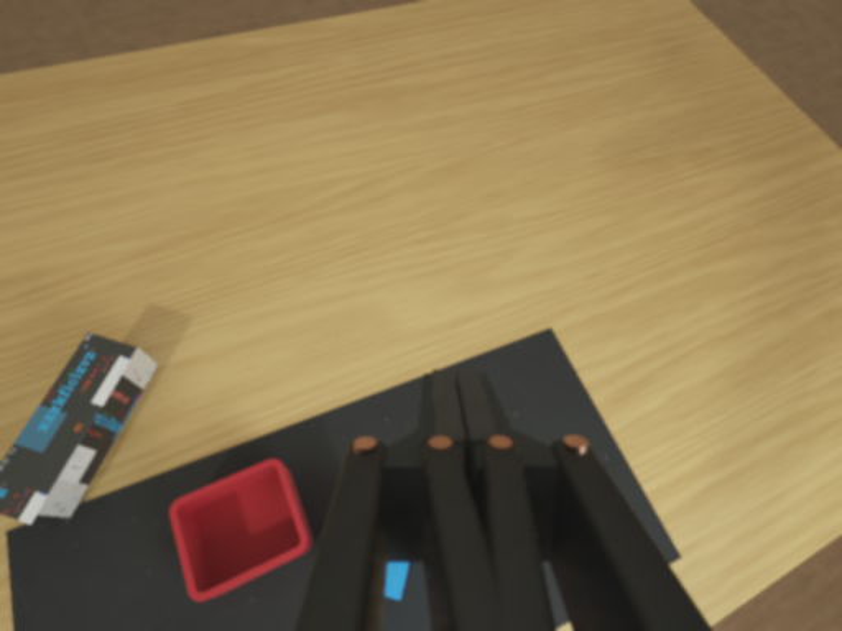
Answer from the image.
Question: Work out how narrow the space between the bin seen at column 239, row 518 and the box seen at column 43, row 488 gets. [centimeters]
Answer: 9.9 centimeters.

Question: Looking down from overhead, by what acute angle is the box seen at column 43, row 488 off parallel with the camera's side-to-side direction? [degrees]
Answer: 74 degrees.

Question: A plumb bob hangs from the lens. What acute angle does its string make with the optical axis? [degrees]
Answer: 26 degrees.

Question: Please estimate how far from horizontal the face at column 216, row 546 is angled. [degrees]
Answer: 0 degrees.

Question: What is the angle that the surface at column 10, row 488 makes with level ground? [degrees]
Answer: 0 degrees.

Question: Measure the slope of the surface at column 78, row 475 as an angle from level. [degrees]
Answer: 90 degrees.

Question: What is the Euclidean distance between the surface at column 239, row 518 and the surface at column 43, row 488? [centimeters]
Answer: 16.2 centimeters.

